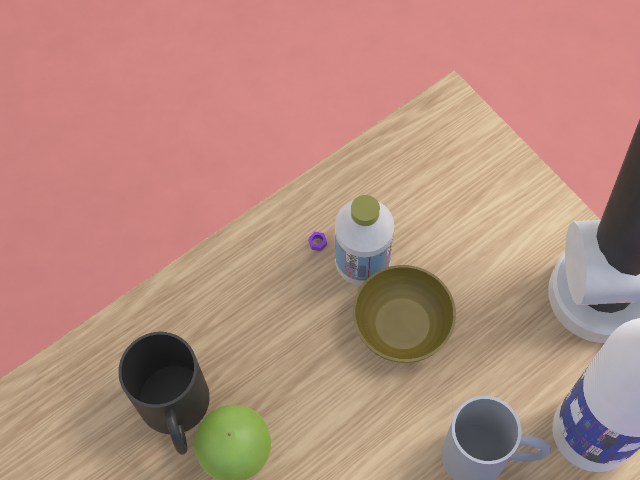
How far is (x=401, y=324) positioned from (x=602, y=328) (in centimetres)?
21.8

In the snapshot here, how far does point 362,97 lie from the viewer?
216.7 cm

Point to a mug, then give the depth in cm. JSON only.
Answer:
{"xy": [486, 440], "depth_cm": 110.4}

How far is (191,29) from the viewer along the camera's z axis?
2245 millimetres

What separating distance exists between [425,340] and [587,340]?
18.0 centimetres

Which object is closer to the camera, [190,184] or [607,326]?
[607,326]

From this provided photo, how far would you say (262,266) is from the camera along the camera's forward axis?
47.09 inches

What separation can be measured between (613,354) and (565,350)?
0.851ft

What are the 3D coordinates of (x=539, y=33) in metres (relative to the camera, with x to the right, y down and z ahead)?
(0.471, -0.443, 2.226)

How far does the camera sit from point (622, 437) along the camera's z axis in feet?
3.145

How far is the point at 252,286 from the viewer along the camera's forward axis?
1.186 metres

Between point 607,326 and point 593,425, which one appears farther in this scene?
point 607,326

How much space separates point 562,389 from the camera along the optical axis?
44.48 inches

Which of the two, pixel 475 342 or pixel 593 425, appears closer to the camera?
pixel 593 425

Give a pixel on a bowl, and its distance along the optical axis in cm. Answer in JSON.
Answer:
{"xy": [404, 313], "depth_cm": 116.5}

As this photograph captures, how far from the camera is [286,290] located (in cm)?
118.3

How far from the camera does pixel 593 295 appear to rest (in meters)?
1.054

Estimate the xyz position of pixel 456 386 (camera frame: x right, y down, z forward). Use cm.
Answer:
(14.9, 16.0, 113.3)

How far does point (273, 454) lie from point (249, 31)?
1.327m
